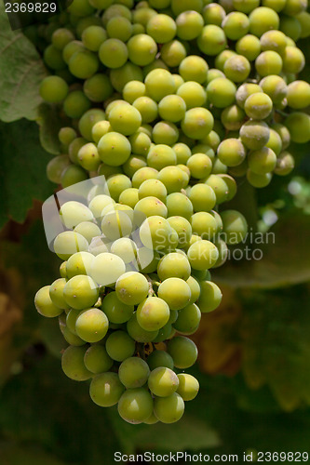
(1) Check if the green grape @ 135,405 is closer to camera than the spot at pixel 213,31.
Solution: yep
(2) Can you see whether the spot at pixel 127,391 or the spot at pixel 257,120 is farther from the camera?
Solution: the spot at pixel 257,120
(3) At what distance from the camera does the spot at pixel 195,238 appear?
Solution: 345 millimetres
(4) How far would I have to move to get from the spot at pixel 213,31 to the green grape @ 135,405 in a straight line?
Solution: 200 millimetres
